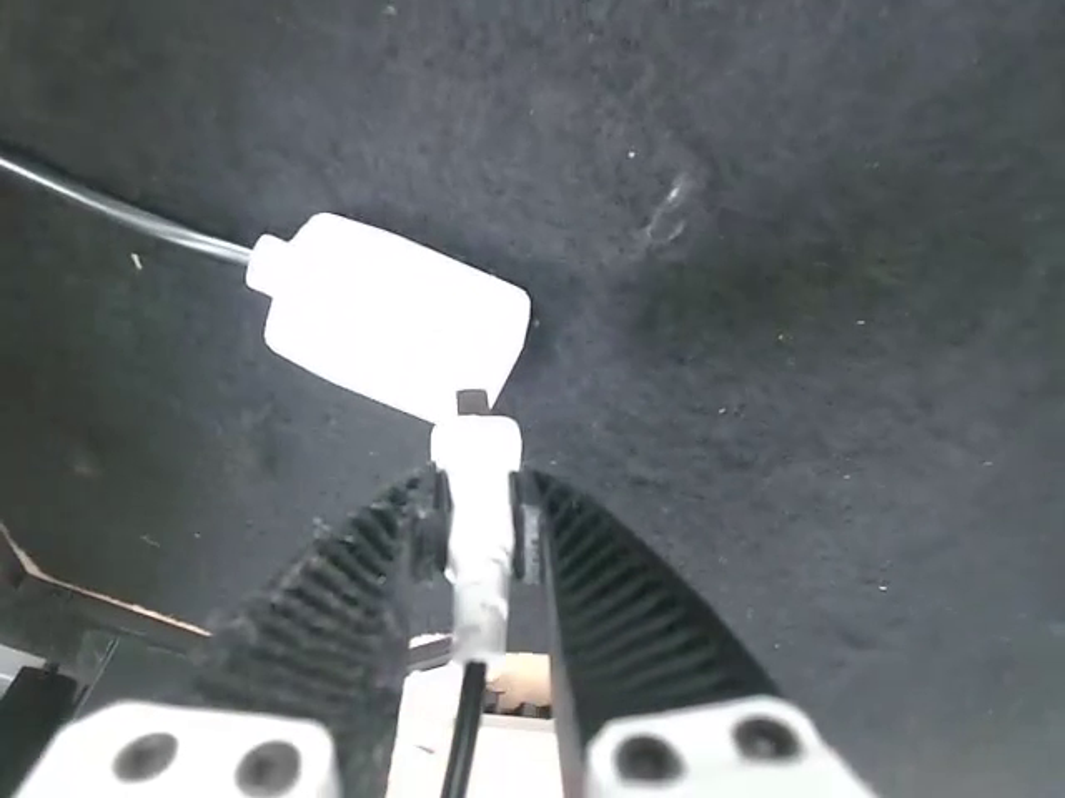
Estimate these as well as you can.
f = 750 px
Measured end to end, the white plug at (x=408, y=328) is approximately 5.7 centimetres.
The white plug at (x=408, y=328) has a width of 3.2 centimetres.
